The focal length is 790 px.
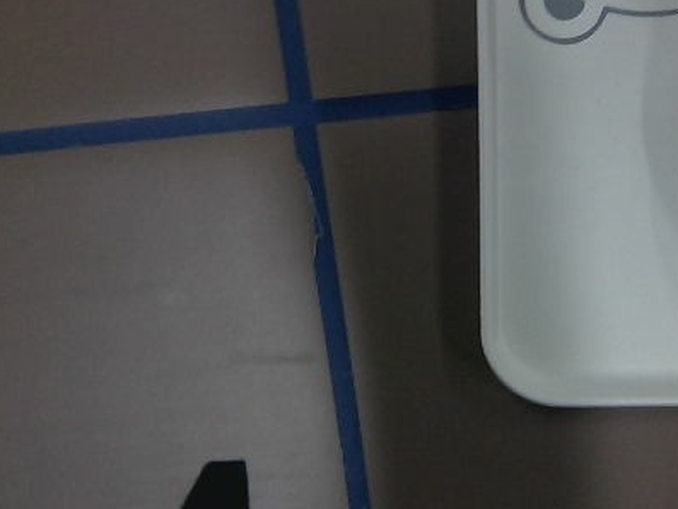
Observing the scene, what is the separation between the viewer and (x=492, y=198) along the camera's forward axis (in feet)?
1.083

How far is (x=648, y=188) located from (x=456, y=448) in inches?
5.62

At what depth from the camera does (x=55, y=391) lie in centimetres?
36.8

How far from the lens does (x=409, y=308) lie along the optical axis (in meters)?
0.347

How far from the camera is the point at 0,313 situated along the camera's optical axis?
1.188ft

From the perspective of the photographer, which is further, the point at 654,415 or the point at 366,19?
the point at 654,415

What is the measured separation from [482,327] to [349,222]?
0.073 m

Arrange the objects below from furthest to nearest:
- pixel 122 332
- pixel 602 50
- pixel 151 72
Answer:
pixel 122 332, pixel 151 72, pixel 602 50

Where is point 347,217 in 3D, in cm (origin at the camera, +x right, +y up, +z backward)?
(0.4, 1.6, -34.1)

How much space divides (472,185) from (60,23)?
0.184m

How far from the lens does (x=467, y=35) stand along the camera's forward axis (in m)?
0.321

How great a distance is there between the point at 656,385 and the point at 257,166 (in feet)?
0.647

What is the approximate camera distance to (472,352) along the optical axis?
0.349 m

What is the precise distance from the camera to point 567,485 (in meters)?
0.358

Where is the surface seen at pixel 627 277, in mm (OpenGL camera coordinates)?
(124, -10, -333)

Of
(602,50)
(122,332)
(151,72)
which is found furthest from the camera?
(122,332)

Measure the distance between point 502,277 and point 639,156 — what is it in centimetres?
7.8

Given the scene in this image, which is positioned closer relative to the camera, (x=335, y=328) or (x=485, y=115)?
(x=485, y=115)

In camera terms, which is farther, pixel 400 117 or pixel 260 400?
pixel 260 400

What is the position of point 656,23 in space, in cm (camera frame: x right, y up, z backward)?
(13.0, 9.5, -30.9)

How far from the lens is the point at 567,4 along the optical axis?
0.311m

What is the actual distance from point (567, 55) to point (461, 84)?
45 mm

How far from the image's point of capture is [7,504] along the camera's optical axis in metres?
0.383
